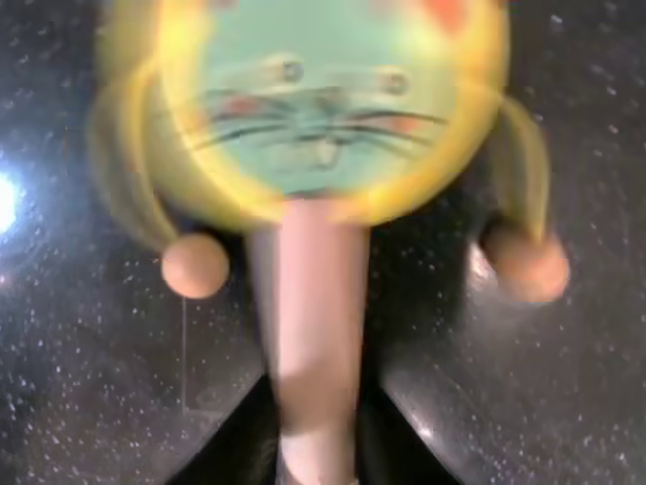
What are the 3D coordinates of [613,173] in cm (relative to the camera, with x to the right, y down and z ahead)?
(5.0, -1.2, 7.5)

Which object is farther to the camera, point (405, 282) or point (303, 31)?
point (405, 282)

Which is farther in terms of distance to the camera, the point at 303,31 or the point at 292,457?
the point at 292,457

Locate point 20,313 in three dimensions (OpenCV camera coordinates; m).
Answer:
(-0.064, 0.015, 0.092)

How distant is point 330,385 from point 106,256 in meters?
0.05

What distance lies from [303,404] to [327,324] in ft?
0.05

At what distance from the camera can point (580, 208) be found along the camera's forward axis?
0.255ft

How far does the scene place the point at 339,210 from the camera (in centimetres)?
6.7

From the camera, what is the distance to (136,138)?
0.07 metres

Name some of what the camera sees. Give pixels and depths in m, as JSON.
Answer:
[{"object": "cat-faced rattle drum", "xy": [325, 109], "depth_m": 0.061}]

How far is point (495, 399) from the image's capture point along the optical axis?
95 millimetres

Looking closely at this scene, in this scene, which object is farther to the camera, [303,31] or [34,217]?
[34,217]

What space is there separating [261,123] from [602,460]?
0.11 metres

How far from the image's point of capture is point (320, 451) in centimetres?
7.9

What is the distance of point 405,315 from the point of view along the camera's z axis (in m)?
0.09

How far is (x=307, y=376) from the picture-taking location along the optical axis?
76 mm

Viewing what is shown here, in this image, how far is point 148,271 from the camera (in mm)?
86

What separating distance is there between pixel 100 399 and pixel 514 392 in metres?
0.09
